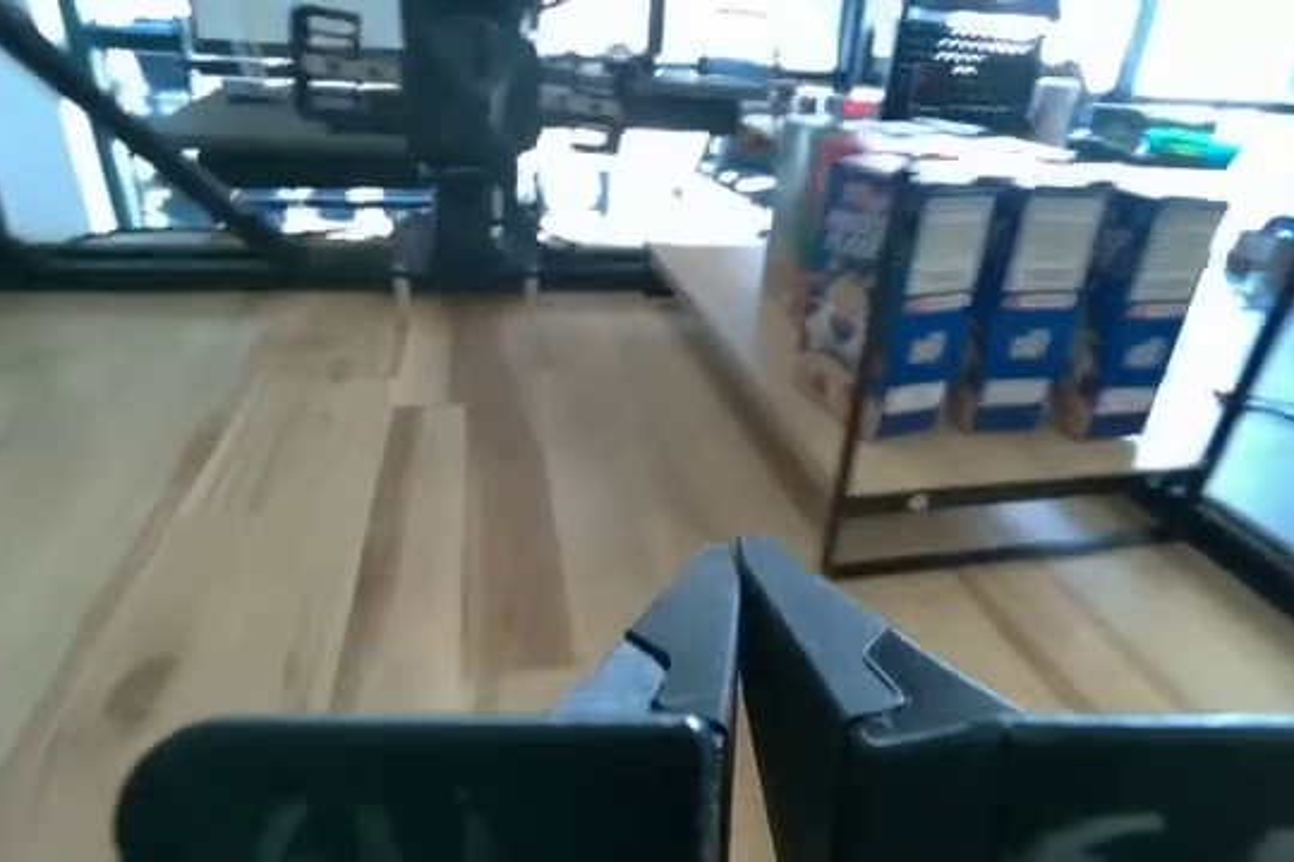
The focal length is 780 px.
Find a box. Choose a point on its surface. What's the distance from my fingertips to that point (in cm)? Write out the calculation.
Where the fingertips would meet: pixel (741, 562), depth ≈ 10.9 cm
Box: pixel (947, 204), depth ≈ 32.5 cm
Ahead = object depth − fingertip depth = 32.5 − 10.9 = 21.6 cm
Right of the fingertips ≈ 10.7 cm
Down from the fingertips ≈ -11.3 cm
Distance = √(ahead² + right² + down²) = √(21.6² + 10.7² + (-11.3)²) = 26.6 cm
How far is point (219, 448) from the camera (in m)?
0.414
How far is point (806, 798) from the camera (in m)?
0.072
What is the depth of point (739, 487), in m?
0.417
